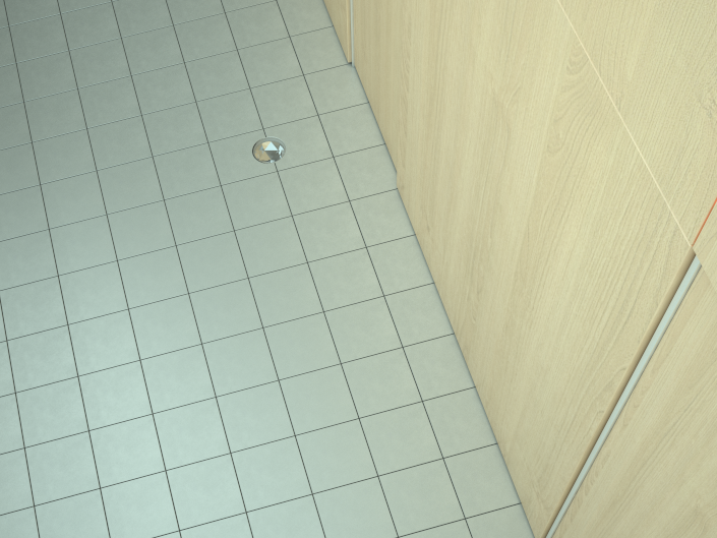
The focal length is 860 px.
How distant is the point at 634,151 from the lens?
237 centimetres

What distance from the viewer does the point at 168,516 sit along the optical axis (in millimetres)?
3887

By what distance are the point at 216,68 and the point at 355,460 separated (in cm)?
269

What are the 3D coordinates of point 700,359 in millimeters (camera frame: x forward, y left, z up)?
(2247, -864, -226)

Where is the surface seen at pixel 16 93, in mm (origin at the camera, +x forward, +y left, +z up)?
(5562, 2019, 995)

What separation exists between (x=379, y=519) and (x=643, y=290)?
6.23ft

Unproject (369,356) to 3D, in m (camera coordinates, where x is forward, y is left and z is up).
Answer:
(4.41, -0.06, -0.43)

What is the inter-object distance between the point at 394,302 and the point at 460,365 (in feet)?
1.63

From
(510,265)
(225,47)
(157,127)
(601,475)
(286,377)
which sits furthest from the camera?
(225,47)

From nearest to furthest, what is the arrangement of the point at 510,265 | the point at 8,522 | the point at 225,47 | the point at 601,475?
the point at 601,475, the point at 510,265, the point at 8,522, the point at 225,47

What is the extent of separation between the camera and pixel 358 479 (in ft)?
13.1

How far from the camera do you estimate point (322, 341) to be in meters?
4.47

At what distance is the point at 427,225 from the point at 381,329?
0.55m

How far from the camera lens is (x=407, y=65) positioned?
14.2 feet

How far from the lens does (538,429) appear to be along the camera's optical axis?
11.4ft

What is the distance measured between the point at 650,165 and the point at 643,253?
0.23 m

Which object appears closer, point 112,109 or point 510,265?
point 510,265

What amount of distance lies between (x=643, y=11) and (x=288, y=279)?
273cm

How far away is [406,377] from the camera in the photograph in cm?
433

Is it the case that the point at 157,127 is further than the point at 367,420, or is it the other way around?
the point at 157,127

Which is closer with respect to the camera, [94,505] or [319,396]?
[94,505]

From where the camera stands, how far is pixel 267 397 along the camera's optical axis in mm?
4274

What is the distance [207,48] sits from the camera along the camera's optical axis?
574cm
